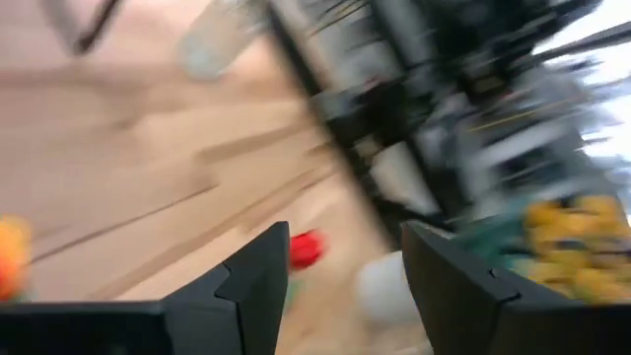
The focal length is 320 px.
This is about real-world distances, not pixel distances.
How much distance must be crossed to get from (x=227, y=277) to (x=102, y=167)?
0.270 meters

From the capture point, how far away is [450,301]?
0.075 meters

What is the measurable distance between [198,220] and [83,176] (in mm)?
109

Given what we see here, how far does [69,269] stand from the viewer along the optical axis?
225 millimetres

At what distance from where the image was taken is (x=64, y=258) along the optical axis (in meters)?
0.225

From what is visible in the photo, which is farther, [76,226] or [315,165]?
[315,165]

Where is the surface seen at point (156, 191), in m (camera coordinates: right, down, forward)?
(-0.156, 0.011, 0.306)

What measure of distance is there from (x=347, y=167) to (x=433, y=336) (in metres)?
0.568

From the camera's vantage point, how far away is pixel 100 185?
26.7cm

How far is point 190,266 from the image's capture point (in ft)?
0.991

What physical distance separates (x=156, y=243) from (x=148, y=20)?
294mm

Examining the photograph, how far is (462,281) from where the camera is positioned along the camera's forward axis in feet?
0.226

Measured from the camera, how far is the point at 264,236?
0.093 meters

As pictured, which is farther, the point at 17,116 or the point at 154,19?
the point at 154,19

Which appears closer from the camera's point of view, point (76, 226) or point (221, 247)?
point (76, 226)

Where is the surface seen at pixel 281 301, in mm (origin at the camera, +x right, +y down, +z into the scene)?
(-10, 34, 90)

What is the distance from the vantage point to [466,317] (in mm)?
68

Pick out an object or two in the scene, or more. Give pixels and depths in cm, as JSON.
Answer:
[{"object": "red tulip", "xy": [307, 249], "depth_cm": 37.3}]
